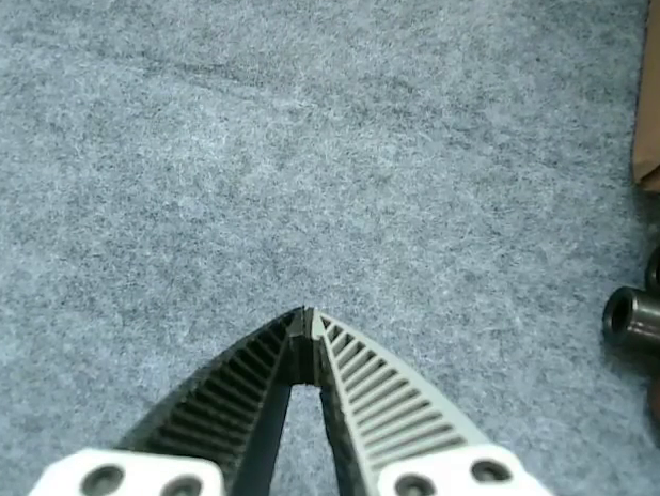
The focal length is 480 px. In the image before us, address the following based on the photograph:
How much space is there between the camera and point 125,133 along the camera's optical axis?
6.34 inches

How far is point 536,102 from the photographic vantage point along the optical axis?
0.538ft

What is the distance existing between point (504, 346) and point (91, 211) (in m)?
0.14

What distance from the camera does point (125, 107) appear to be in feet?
0.53

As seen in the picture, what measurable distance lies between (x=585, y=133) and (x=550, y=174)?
0.064 ft

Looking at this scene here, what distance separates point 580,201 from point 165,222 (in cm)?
13.4

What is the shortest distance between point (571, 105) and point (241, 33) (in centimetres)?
11.5

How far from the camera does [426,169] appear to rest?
0.522 feet

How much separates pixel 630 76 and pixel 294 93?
115 millimetres

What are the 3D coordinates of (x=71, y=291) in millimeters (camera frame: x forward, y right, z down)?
(151, -81, 13)

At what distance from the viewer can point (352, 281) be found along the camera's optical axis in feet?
0.50

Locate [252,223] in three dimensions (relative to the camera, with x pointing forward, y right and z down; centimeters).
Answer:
(15.6, -2.5, -0.8)

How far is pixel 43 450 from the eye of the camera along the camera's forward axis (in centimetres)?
14.2

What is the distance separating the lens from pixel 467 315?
0.15 meters

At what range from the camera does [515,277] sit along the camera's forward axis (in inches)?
6.00

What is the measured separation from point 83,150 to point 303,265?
0.08m

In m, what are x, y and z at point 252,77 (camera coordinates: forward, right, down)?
(0.165, -0.027, -0.058)

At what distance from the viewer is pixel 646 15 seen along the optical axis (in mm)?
171
